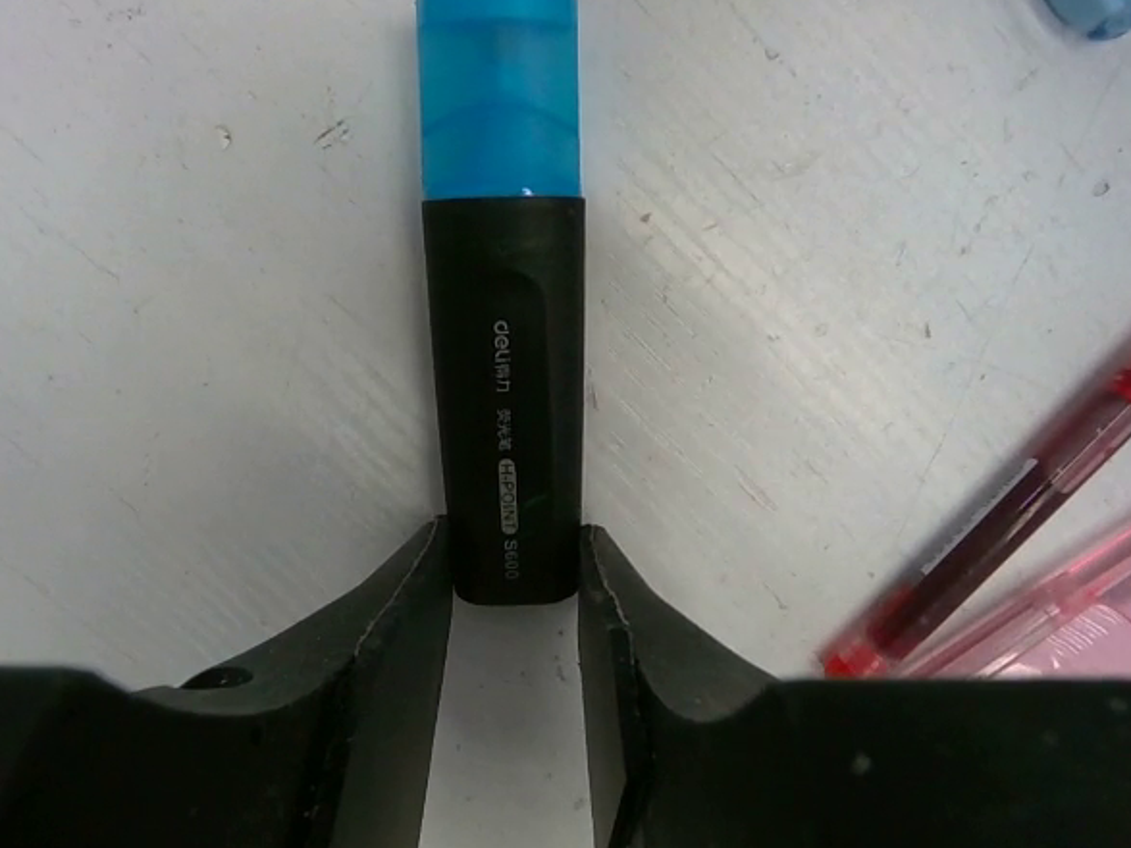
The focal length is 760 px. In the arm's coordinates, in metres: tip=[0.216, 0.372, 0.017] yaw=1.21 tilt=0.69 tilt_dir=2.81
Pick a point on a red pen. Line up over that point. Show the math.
Red pen: at (1097, 428)
Spot straight below the gripper: (515, 544)
Offset right in the picture ~ 0.108 m
Offset up in the picture ~ 0.025 m
Picture right, in the arm's axes = (cos(yaw), sin(yaw)) = (cos(1.21), sin(1.21)) = (0.353, 0.936)
Picture up, in the arm's axes = (-sin(yaw), cos(yaw)) = (-0.936, 0.353)
Move = offset right * picture right + offset up * picture up = 0.108 * (0.353, 0.936) + 0.025 * (-0.936, 0.353) = (0.015, 0.110) m
Goal = tip + move = (0.216, 0.372) + (0.015, 0.110) = (0.231, 0.482) m
Length of the move = sqrt(0.015**2 + 0.110**2) = 0.111 m
Lined up to begin with (within 0.02 m)? 0.111 >= 0.02, so no
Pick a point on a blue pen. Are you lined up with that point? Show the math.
Blue pen: at (498, 45)
Spot straight below the gripper: (515, 544)
Offset right in the picture ~ -0.002 m
Offset up in the picture ~ 0.085 m
Picture right, in the arm's axes = (cos(yaw), sin(yaw)) = (cos(1.21), sin(1.21)) = (0.353, 0.936)
Picture up, in the arm's axes = (-sin(yaw), cos(yaw)) = (-0.936, 0.353)
Move = offset right * picture right + offset up * picture up = -0.002 * (0.353, 0.936) + 0.085 * (-0.936, 0.353) = (-0.080, 0.028) m
Goal = tip + move = (0.216, 0.372) + (-0.080, 0.028) = (0.136, 0.400) m
Length of the move = sqrt((-0.080)**2 + 0.028**2) = 0.085 m
Lined up (within 0.02 m)? 0.085 >= 0.02, so no
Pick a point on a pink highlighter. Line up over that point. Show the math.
Pink highlighter: at (1093, 621)
Spot straight below the gripper: (515, 544)
Offset right in the picture ~ 0.111 m
Offset up in the picture ~ -0.011 m
Picture right, in the arm's axes = (cos(yaw), sin(yaw)) = (cos(1.21), sin(1.21)) = (0.353, 0.936)
Picture up, in the arm's axes = (-sin(yaw), cos(yaw)) = (-0.936, 0.353)
Move = offset right * picture right + offset up * picture up = 0.111 * (0.353, 0.936) + (-0.011) * (-0.936, 0.353) = (0.049, 0.100) m
Goal = tip + move = (0.216, 0.372) + (0.049, 0.100) = (0.265, 0.472) m
Length of the move = sqrt(0.049**2 + 0.100**2) = 0.111 m
Lined up to begin with (within 0.02 m)? 0.111 >= 0.02, so no
